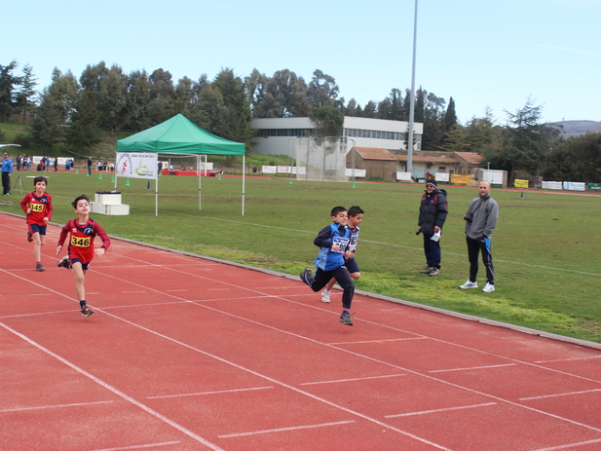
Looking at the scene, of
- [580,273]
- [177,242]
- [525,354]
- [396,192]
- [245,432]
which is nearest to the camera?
[245,432]

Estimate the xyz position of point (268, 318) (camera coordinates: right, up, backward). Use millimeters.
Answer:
(-456, -1308, -9310)

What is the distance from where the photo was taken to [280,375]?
677cm

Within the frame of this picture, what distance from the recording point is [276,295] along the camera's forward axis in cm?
1091

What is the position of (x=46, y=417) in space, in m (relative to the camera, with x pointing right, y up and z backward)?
(-2.07, -1.57, -5.31)

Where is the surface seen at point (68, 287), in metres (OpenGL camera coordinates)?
(-3.80, -1.02, -10.66)

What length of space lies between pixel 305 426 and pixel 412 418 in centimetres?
99

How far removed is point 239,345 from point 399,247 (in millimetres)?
10315

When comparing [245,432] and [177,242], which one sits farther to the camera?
[177,242]

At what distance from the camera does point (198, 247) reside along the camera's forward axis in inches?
635

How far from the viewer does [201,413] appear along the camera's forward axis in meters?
5.57

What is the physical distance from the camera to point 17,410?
5413 millimetres

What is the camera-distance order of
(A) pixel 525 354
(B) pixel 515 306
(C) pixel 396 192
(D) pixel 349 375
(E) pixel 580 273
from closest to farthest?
1. (D) pixel 349 375
2. (A) pixel 525 354
3. (B) pixel 515 306
4. (E) pixel 580 273
5. (C) pixel 396 192

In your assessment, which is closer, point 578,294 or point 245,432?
point 245,432

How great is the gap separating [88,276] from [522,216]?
22.5 metres

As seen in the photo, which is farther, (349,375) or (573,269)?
(573,269)

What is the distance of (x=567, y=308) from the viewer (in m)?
10.8

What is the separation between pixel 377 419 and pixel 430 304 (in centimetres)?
529

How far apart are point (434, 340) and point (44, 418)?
199 inches

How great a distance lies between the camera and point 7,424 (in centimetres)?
512

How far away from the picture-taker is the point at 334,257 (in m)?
9.10

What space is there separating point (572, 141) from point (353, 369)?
257 feet

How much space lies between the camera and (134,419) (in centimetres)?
535
